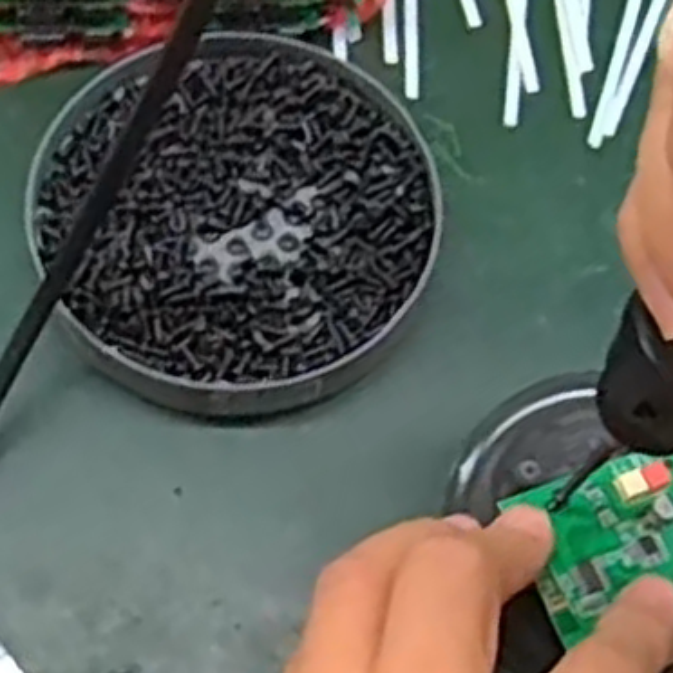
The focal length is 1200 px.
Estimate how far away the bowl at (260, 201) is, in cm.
34.5
